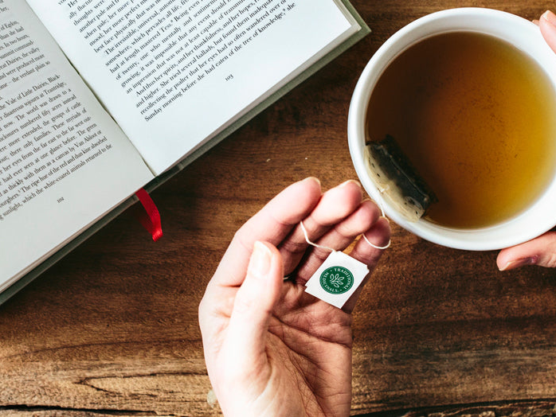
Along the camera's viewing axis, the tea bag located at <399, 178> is 37.3 cm out.
